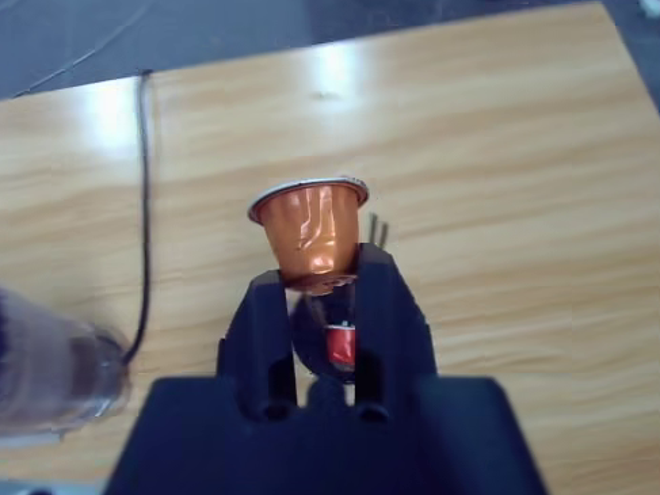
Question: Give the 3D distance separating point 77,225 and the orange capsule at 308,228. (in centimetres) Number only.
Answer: 42.8

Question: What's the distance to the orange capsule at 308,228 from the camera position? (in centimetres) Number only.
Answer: 11.5

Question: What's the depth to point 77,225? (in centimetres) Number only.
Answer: 44.4

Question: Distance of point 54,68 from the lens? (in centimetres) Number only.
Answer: 154.0

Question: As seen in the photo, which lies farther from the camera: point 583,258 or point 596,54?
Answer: point 596,54

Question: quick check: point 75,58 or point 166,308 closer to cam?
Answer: point 166,308

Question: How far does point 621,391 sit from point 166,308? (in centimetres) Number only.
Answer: 44.8

